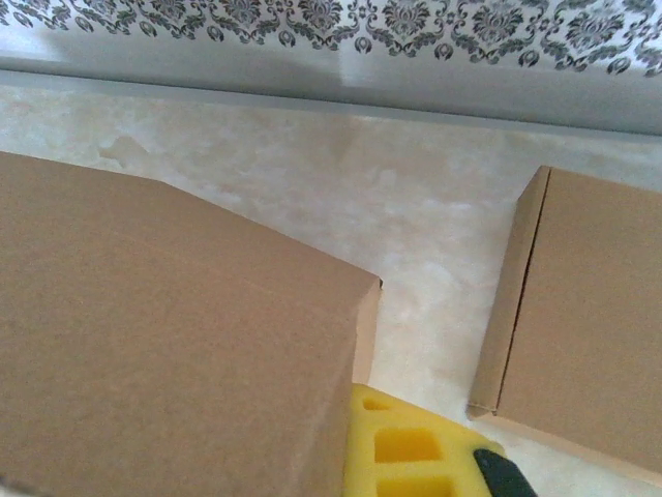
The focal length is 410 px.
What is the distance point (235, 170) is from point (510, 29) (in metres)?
0.223

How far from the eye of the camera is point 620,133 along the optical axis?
0.320m

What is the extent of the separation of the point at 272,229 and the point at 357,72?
0.146m

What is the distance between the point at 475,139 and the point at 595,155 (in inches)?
3.50

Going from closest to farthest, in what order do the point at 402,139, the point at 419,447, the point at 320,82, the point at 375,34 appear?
1. the point at 419,447
2. the point at 375,34
3. the point at 402,139
4. the point at 320,82

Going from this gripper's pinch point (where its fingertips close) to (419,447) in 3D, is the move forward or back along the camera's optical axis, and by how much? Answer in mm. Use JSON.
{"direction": "back", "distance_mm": 22}

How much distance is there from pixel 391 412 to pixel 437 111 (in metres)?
0.328

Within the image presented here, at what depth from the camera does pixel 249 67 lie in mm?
349

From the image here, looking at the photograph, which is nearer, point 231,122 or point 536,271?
point 536,271

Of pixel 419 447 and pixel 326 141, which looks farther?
pixel 326 141

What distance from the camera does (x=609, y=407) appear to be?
20.6 cm

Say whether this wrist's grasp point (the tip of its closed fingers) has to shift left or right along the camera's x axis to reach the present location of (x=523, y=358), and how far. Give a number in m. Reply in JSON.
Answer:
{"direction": "right", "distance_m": 0.103}

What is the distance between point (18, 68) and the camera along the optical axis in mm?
409

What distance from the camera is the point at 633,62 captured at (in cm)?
27.4

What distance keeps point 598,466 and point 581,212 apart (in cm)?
15.2

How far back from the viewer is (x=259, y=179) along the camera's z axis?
0.326 m

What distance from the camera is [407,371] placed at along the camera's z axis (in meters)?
0.269

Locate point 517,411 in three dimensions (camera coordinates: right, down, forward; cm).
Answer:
(9.7, 8.2, 21.0)

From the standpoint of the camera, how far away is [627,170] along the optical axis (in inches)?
11.72

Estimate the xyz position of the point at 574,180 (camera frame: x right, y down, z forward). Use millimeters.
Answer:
(148, -44, 245)

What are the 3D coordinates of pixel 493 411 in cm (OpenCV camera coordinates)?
(8.5, 8.3, 21.1)

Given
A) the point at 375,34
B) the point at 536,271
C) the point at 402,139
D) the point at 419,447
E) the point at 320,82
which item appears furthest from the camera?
the point at 320,82

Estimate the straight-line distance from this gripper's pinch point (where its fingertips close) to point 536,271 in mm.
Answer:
182

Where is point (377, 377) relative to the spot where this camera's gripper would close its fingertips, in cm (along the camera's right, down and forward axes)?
(3.0, 4.7, 17.7)

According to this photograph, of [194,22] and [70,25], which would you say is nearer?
[194,22]

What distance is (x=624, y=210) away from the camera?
236 millimetres
